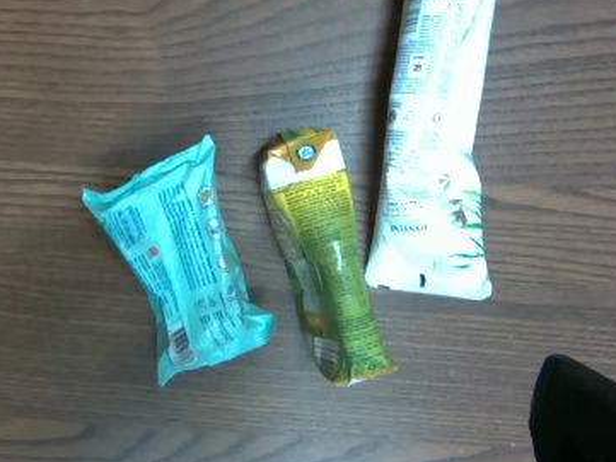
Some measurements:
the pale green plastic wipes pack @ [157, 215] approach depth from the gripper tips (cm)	21
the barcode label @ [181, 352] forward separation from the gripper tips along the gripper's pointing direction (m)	0.18
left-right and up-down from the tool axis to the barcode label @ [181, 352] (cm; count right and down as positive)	(-3, 15)
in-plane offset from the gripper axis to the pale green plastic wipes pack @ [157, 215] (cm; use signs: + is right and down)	(-4, 8)
